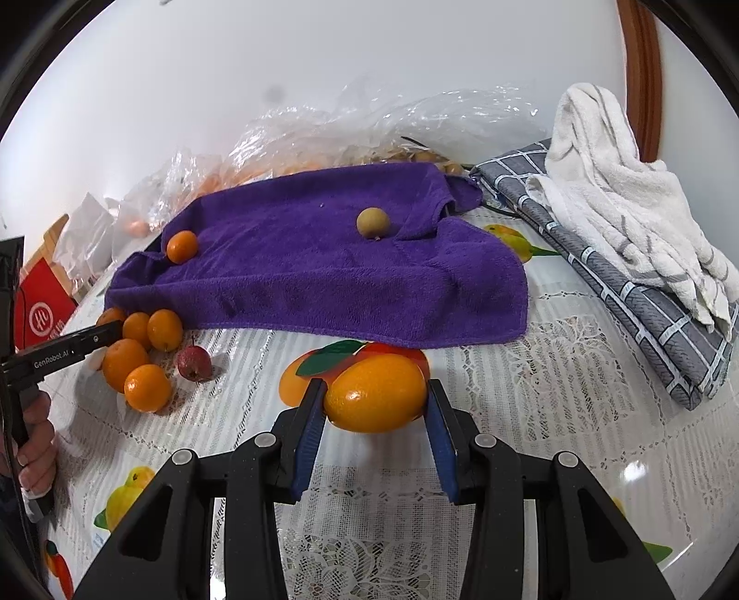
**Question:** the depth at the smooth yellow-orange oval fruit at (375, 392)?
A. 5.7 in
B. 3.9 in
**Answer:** B.

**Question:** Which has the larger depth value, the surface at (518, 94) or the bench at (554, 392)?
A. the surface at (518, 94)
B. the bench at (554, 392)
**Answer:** A.

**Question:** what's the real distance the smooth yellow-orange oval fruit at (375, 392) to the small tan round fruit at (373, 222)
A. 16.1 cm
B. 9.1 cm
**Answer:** A.

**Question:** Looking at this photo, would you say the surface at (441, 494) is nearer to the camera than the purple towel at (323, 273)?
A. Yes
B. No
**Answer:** A.

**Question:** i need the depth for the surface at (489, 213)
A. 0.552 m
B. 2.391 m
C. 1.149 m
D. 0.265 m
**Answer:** D.

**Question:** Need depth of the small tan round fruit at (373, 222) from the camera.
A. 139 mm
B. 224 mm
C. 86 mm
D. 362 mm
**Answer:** B.

